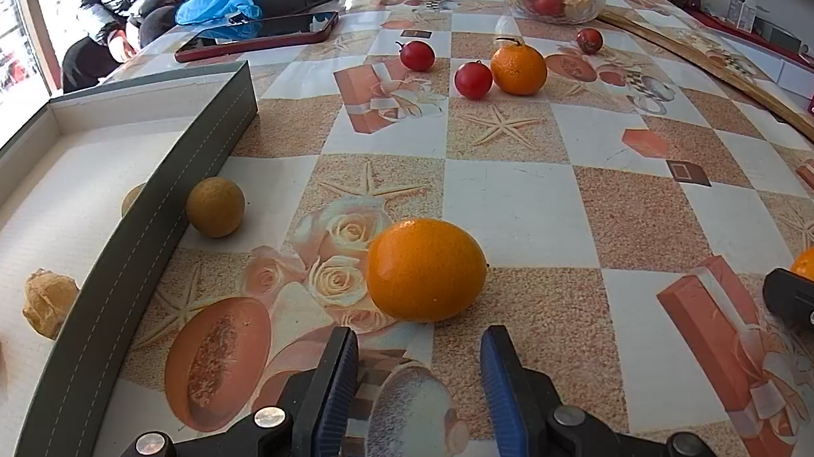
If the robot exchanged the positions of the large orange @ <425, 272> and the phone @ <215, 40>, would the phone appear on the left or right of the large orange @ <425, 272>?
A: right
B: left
A
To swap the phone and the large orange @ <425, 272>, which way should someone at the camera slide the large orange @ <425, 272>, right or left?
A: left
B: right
A
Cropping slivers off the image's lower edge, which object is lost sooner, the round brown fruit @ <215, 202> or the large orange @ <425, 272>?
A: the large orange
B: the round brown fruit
A
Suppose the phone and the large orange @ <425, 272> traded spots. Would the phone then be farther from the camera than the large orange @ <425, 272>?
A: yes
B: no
B
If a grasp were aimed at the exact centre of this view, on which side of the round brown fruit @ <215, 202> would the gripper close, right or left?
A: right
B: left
A
